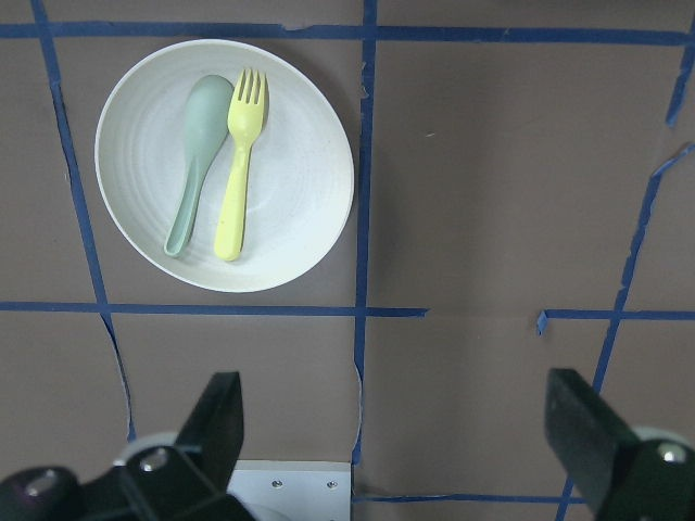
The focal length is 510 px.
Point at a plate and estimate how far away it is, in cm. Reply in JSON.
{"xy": [302, 168], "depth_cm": 40.9}
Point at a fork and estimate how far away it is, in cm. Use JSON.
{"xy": [247, 107], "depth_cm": 37.5}
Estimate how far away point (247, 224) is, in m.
0.43
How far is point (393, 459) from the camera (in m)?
0.55
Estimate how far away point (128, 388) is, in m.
0.51
